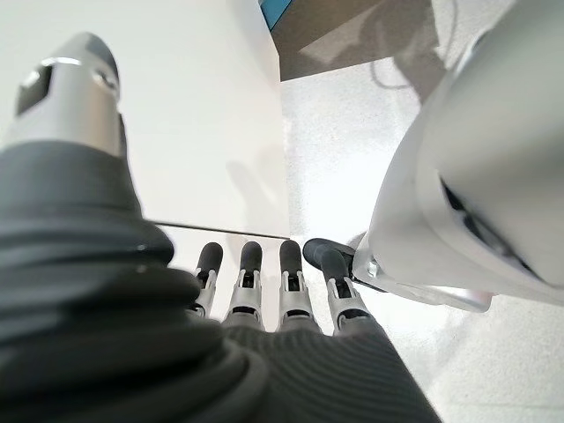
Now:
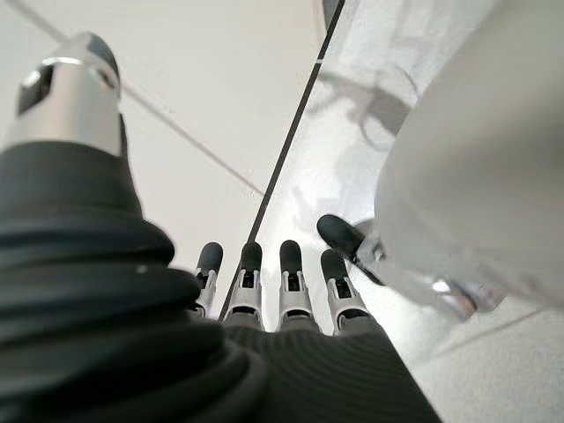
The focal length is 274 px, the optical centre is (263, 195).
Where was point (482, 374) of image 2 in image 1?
out of view
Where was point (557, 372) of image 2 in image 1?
out of view
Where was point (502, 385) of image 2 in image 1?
out of view
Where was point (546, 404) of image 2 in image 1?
out of view
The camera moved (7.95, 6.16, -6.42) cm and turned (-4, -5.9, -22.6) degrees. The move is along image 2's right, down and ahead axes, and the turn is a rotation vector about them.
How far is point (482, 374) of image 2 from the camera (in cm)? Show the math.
In image 1: out of view, so can't triangulate
Depth by eye ≈ 48.4 cm
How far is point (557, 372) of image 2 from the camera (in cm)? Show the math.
In image 1: out of view, so can't triangulate
Depth by eye ≈ 45.7 cm
